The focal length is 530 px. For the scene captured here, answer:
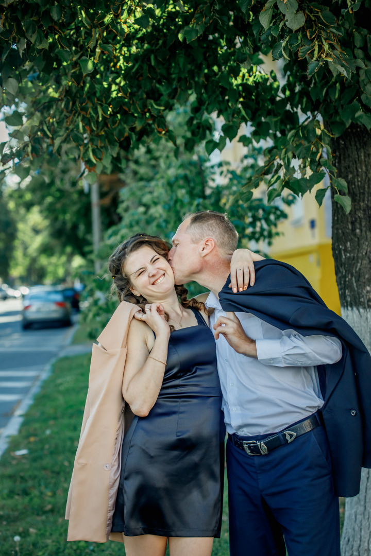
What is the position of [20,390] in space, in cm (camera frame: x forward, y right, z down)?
(987, -304, 208)

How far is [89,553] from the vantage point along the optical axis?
411cm

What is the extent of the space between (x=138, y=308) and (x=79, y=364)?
10.0 metres

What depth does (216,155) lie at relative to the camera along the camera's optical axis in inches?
270

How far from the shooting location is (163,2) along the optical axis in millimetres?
2830

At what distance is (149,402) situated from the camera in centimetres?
238

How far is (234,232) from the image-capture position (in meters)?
2.80

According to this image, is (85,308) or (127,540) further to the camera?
(85,308)

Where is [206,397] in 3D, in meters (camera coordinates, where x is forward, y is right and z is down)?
(2.52, 0.10, 0.56)

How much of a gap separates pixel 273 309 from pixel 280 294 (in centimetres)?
8

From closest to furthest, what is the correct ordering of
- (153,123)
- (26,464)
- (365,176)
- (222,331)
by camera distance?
(222,331) → (365,176) → (153,123) → (26,464)

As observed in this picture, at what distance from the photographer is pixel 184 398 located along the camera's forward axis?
8.13 feet

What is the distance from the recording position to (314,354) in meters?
2.23

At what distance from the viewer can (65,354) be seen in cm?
1420

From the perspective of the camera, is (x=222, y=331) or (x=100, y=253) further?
(x=100, y=253)

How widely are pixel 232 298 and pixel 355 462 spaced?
2.85ft

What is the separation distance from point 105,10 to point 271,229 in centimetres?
359

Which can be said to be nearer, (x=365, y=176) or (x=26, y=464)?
(x=365, y=176)

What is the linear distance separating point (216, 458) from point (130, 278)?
0.97 meters

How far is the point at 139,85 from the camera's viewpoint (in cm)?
360

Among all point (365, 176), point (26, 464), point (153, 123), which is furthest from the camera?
point (26, 464)

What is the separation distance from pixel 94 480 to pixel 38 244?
27696mm

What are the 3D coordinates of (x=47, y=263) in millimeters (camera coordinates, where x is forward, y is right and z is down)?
(63531, -16442, -1745)
